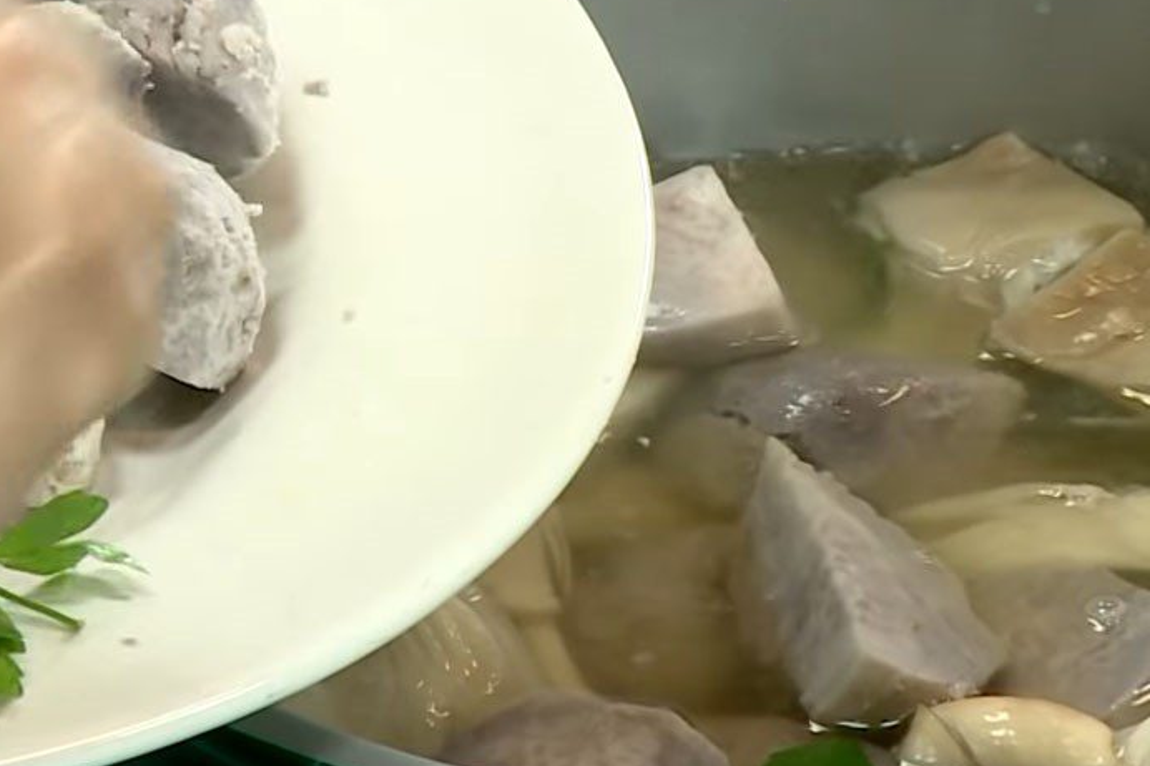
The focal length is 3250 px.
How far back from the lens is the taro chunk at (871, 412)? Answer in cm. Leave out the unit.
65.4
